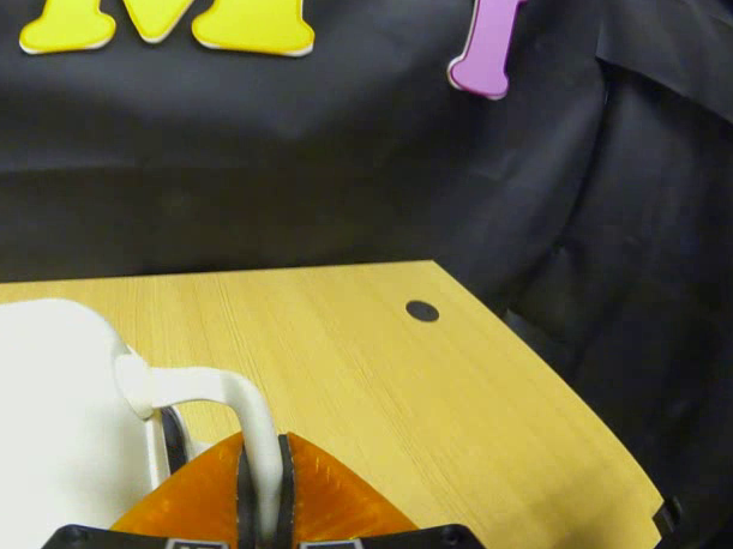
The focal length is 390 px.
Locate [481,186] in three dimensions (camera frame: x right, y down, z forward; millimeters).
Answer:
(223, -184, 680)

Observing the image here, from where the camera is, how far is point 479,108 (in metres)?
0.571

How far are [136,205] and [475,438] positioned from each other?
51.3 cm

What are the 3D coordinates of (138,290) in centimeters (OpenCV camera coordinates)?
(-29.4, 2.4, 42.9)

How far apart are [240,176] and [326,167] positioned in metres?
0.121

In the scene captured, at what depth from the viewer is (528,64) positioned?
55.6 centimetres

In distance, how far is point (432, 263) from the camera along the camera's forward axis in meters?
0.732

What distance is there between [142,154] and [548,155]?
0.763 m

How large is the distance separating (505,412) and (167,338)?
0.428 metres

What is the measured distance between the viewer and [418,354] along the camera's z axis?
493 millimetres

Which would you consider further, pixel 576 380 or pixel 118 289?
pixel 576 380

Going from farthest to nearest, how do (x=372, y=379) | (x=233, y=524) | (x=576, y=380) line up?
1. (x=576, y=380)
2. (x=372, y=379)
3. (x=233, y=524)

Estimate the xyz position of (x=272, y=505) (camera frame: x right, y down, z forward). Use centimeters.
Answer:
(-2.3, 7.8, 9.1)

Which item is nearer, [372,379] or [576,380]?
[372,379]

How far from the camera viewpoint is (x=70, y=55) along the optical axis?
24.8cm

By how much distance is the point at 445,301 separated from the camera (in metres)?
0.629

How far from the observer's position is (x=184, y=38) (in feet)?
1.018

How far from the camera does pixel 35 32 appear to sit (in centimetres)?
20.5

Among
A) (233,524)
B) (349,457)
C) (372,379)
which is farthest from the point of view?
(372,379)

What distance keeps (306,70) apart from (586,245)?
2.507 ft

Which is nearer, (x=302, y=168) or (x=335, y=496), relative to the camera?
(x=335, y=496)

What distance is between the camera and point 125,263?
0.430 meters

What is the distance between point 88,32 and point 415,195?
0.537 meters
